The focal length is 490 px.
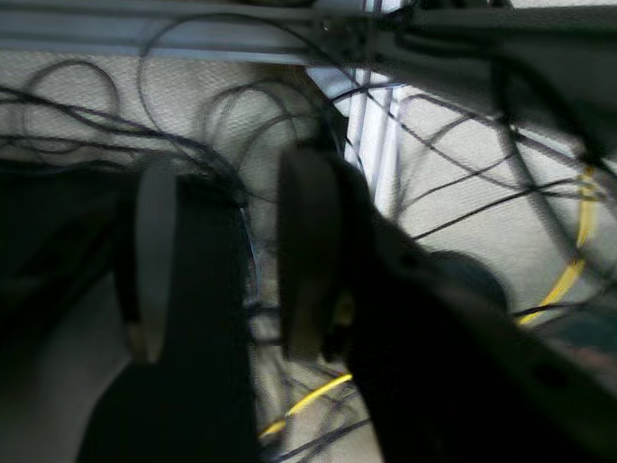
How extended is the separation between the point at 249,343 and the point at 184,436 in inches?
3.77

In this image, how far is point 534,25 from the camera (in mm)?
274

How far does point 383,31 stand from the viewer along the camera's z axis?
460 millimetres

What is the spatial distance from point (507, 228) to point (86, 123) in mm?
628

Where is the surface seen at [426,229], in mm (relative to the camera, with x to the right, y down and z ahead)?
(171, -4, 767)

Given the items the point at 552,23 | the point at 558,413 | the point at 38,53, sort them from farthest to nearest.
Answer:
the point at 38,53, the point at 552,23, the point at 558,413

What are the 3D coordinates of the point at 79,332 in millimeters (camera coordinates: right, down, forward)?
(-37, 16, 75)

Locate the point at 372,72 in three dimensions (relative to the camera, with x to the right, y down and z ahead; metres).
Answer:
(0.071, -0.183, 0.572)

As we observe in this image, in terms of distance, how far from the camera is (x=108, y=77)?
23.51 inches

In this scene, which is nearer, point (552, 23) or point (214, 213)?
point (552, 23)

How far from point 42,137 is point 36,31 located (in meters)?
0.145

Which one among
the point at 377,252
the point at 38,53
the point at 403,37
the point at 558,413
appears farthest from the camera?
the point at 38,53

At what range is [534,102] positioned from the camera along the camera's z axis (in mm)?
251

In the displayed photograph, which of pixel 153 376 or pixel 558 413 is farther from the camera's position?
pixel 153 376

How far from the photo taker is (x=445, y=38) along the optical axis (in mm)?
341

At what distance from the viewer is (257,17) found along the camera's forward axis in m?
0.554

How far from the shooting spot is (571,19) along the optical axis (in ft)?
0.822

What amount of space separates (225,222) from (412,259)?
48.7 cm

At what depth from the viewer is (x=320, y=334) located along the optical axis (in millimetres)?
100

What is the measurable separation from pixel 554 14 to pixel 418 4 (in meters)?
0.152

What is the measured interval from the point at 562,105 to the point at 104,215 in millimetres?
216

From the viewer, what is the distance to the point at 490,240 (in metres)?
0.788

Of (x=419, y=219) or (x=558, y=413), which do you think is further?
(x=419, y=219)
